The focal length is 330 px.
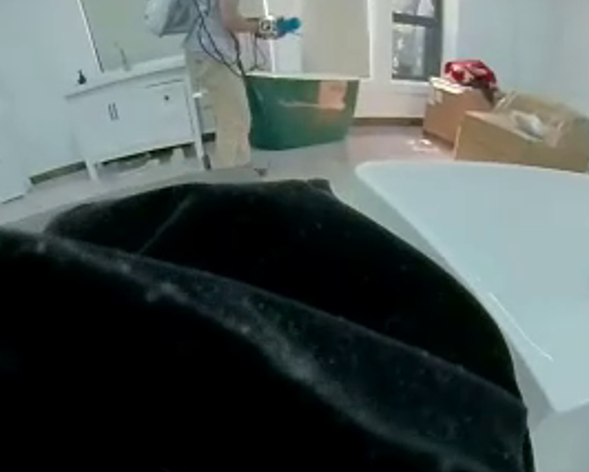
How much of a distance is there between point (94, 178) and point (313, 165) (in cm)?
184.6

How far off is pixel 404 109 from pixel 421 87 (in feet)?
1.05

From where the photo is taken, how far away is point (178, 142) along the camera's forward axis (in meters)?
2.83

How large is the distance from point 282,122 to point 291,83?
1.053 ft

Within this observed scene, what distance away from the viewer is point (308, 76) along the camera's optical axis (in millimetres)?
2943

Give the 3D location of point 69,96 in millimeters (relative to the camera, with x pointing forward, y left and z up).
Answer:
(2393, 1676, 1282)

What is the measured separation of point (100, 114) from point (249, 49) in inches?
58.00

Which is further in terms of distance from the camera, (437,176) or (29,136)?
(29,136)

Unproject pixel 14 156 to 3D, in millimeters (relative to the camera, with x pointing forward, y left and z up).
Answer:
(2530, 2479, 974)

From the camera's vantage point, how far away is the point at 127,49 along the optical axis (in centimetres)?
274.9

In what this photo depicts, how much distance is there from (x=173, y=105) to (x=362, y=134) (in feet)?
5.88

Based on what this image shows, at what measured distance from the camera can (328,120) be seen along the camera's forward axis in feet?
10.41

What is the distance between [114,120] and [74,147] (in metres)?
0.60

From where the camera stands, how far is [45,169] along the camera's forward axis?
107.45 inches

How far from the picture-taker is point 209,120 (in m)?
3.08

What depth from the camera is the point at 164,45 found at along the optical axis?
2.87 m

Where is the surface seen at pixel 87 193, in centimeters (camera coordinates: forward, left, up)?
(245.9, 162.0, 44.5)

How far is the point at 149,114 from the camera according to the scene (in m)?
2.67

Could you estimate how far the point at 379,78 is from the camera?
3.73 meters
